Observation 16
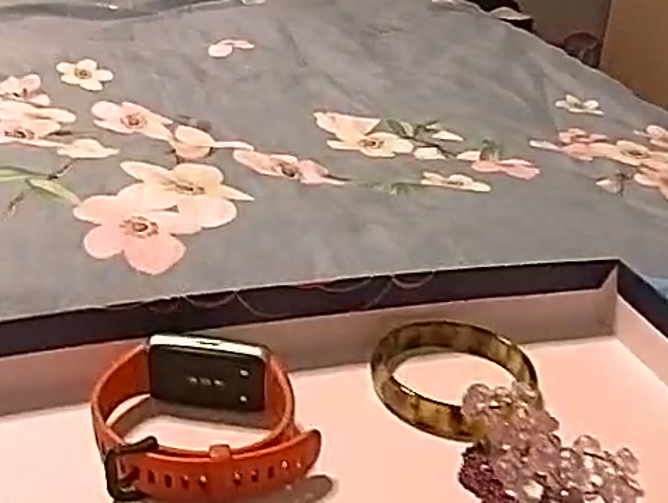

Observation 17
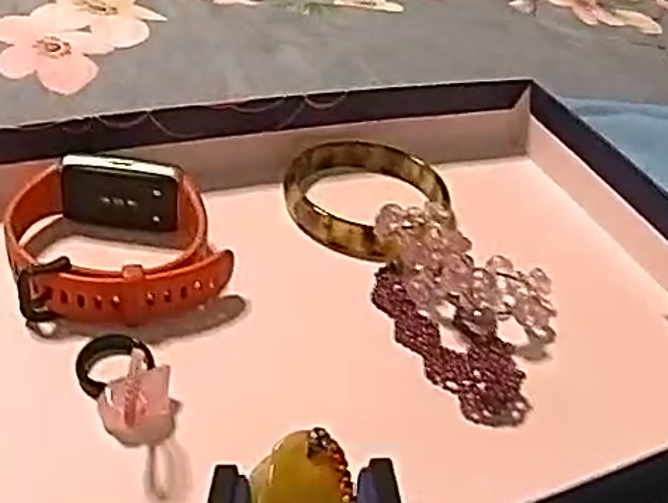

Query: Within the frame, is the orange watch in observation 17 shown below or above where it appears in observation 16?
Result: above
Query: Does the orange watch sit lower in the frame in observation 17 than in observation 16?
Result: no
